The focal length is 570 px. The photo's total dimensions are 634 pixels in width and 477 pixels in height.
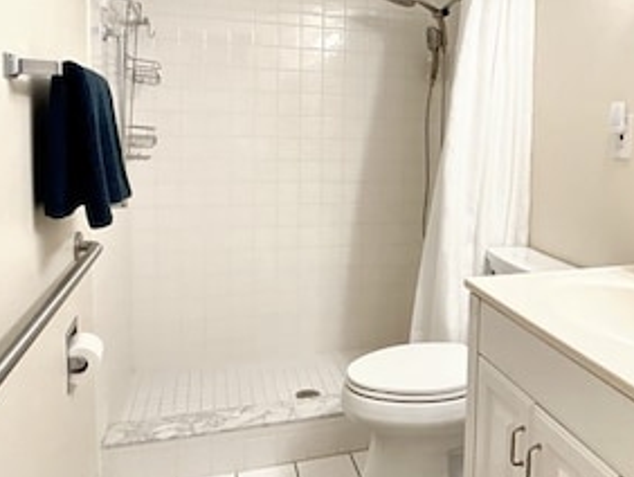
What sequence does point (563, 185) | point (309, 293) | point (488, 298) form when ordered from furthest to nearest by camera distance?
point (309, 293) > point (563, 185) > point (488, 298)

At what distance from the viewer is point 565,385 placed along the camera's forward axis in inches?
40.7

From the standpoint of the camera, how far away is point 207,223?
2.71 m

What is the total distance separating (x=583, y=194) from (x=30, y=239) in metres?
1.53

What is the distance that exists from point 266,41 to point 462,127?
3.54ft

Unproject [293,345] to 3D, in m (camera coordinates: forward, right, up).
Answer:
(2.88, -0.08, -0.49)

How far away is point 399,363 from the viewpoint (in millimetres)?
1863

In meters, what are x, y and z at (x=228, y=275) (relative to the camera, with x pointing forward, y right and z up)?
(2.78, -0.38, -0.15)

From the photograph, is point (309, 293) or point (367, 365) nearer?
point (367, 365)

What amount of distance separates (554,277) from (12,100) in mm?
1257

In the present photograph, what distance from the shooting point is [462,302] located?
2.07m

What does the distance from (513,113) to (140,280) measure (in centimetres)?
176

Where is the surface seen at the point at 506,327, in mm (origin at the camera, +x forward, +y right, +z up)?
(1245, 433, -193)

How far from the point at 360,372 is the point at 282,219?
1.10 metres

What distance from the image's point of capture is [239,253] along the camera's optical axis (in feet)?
9.07

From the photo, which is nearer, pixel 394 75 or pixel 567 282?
pixel 567 282

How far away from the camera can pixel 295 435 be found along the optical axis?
7.23 ft

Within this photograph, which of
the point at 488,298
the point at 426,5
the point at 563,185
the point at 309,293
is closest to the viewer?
the point at 488,298

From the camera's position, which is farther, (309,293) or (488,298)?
(309,293)

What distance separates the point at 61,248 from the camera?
1.49 m

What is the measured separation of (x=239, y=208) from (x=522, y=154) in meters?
1.33

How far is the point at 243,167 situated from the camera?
268 cm

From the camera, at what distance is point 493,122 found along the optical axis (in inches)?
77.9
